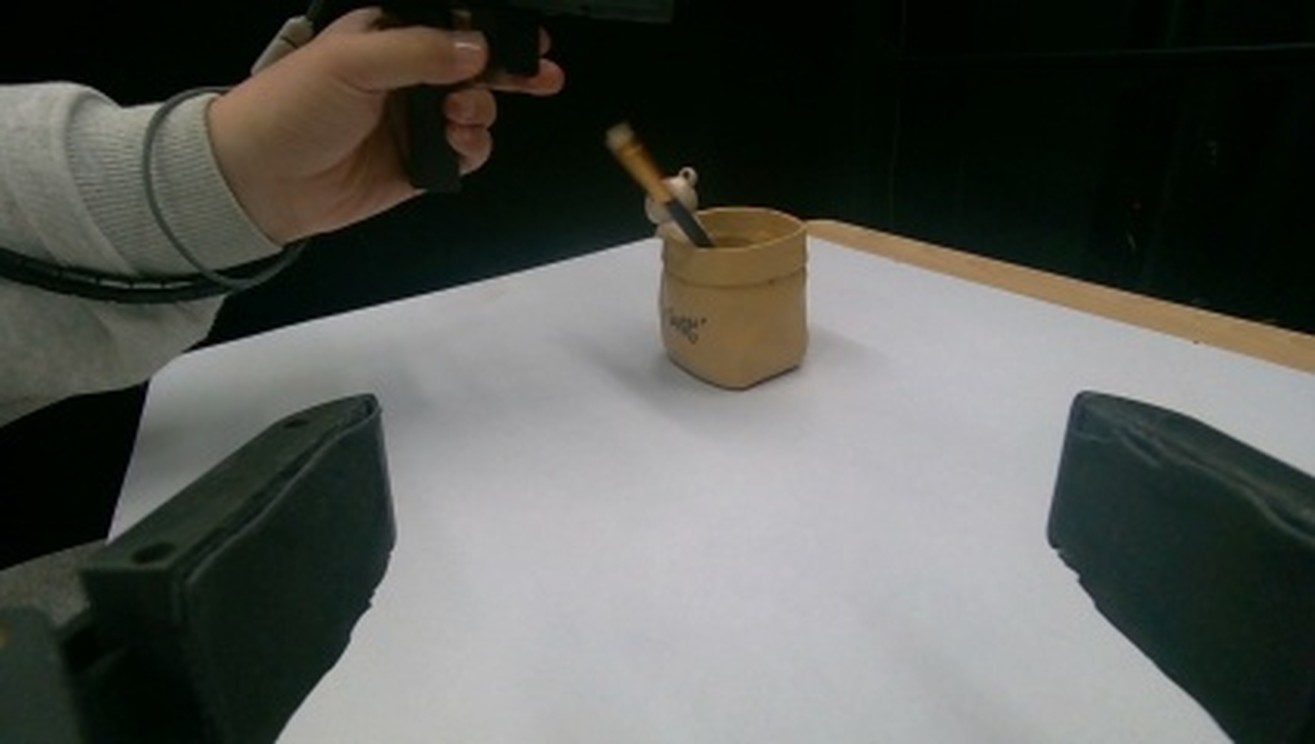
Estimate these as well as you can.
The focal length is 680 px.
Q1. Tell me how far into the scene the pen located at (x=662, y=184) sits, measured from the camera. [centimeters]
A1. Roughly 34.3cm from the viewpoint.

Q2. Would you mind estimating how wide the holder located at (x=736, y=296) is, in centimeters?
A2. 7.5cm wide.

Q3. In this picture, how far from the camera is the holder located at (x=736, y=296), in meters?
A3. Maybe 0.330m.

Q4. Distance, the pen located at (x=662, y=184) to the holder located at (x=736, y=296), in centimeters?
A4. Looks like 7.0cm.

